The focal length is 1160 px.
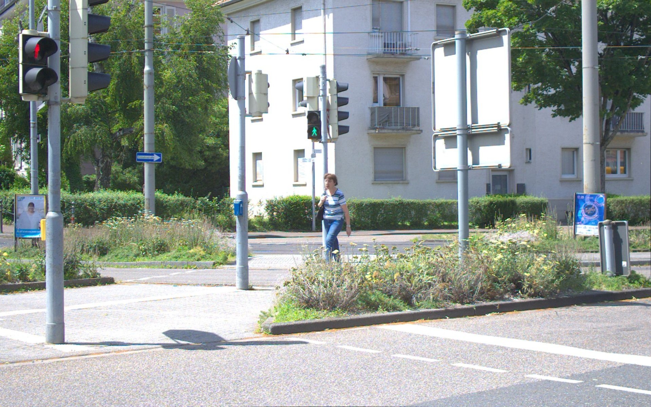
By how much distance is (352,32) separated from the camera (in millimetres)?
45210

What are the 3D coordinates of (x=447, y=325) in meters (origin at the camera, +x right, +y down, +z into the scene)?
(1.32, 1.33, 12.34)

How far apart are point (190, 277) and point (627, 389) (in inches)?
413

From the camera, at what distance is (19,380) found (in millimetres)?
8834

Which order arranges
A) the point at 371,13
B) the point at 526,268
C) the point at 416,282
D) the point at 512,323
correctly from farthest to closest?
the point at 371,13 > the point at 526,268 > the point at 416,282 > the point at 512,323

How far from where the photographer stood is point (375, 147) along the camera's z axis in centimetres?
4570

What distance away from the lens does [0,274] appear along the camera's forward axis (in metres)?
15.6

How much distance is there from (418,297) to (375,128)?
1289 inches

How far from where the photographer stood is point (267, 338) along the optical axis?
11.2 metres

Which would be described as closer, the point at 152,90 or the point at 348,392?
the point at 348,392

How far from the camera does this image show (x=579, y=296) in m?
14.7

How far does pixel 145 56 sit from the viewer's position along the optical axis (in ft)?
129

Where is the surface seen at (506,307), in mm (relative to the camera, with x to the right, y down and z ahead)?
(2149, 1263, 13642)

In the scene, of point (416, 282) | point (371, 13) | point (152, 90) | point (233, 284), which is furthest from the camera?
point (371, 13)

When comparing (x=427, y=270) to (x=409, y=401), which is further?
(x=427, y=270)

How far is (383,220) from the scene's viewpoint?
4128 centimetres

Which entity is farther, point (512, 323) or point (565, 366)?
point (512, 323)

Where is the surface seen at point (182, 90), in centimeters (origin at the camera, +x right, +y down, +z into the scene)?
(-479, -367, 3956)

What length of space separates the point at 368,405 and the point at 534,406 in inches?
44.9

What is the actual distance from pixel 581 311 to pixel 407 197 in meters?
27.9

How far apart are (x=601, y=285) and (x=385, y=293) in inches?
160

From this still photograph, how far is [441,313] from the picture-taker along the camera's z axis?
12908 millimetres

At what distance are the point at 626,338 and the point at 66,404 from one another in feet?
19.6
